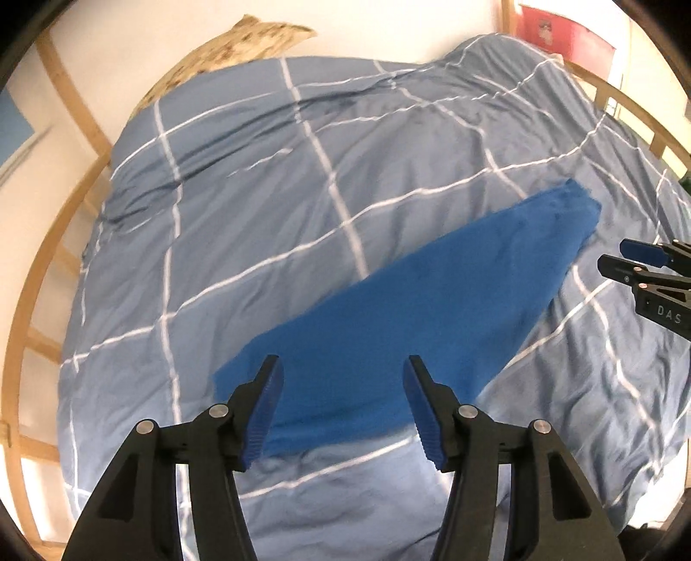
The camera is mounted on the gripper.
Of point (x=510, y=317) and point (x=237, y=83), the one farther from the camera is point (x=237, y=83).
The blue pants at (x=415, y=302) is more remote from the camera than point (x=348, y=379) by 48 millimetres.
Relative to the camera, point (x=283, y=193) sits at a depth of 414 millimetres.
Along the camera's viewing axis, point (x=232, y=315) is 341 millimetres out.
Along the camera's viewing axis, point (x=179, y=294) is 365 millimetres out.
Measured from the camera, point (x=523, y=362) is 246 millimetres away.
